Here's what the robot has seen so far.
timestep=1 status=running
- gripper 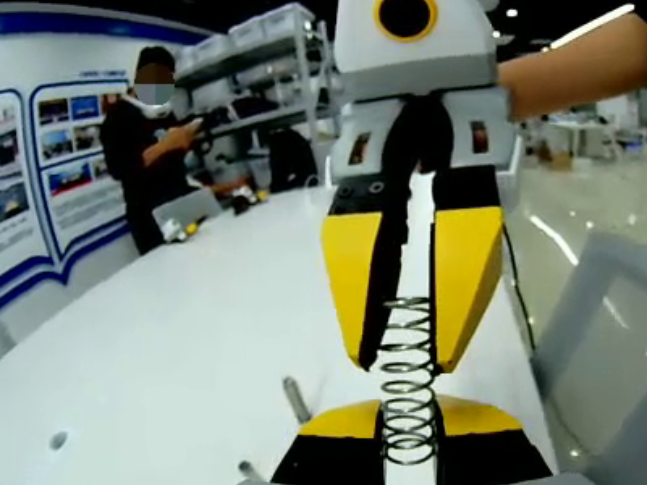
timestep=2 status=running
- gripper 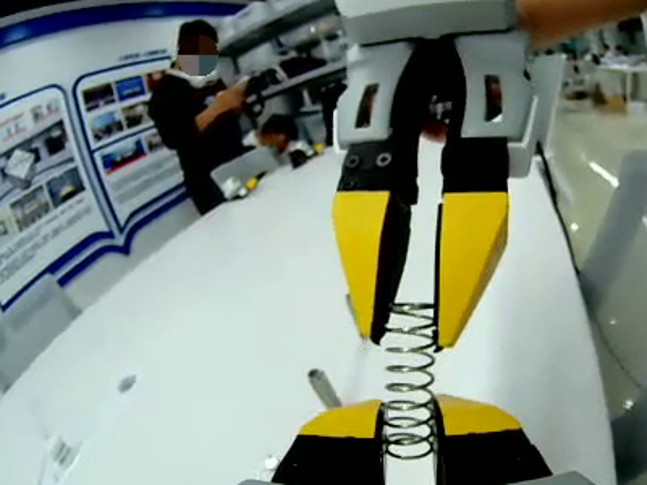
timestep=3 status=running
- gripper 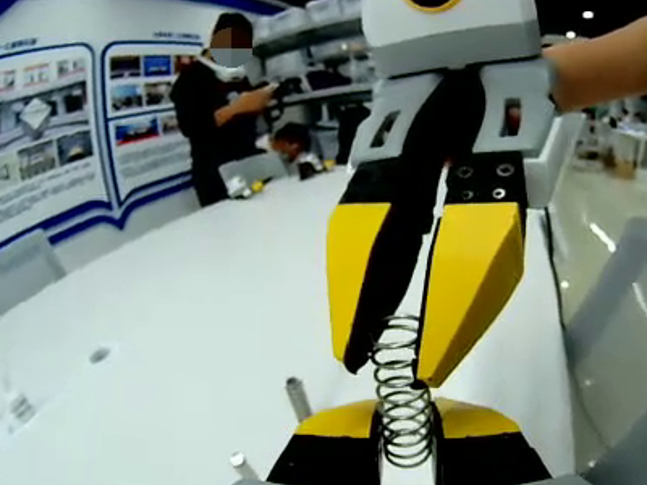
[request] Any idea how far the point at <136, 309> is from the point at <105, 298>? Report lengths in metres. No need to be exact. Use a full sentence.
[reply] The 3D distance between the point at <136, 309> and the point at <105, 298> comes to 0.15 meters.
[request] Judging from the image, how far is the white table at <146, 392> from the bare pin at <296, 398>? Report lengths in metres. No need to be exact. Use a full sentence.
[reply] The white table at <146, 392> and the bare pin at <296, 398> sit about 0.22 meters from each other.
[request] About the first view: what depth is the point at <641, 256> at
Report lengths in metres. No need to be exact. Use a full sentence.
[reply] The point at <641, 256> appears at a camera distance of 0.19 meters.
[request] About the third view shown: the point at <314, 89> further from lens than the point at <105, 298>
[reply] yes
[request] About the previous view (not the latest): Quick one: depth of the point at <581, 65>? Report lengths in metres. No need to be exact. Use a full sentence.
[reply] The range from the camera to the point at <581, 65> is 3.90 meters.
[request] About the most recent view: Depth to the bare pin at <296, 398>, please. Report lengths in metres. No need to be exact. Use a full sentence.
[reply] The camera is separated from the bare pin at <296, 398> by 0.27 meters.
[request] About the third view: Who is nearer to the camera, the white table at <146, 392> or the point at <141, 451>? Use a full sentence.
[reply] For the white table at <146, 392> versus the point at <141, 451>, closer to the camera is the point at <141, 451>.
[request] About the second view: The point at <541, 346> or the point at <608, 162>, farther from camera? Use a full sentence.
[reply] Depth comparison of the point at <541, 346> and the point at <608, 162>: the farther is the point at <608, 162>.
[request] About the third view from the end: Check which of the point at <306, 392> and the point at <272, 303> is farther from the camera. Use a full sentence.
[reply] Between the point at <306, 392> and the point at <272, 303>, the more distant from the lens is the point at <272, 303>.
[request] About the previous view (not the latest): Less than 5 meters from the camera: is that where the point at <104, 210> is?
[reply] yes
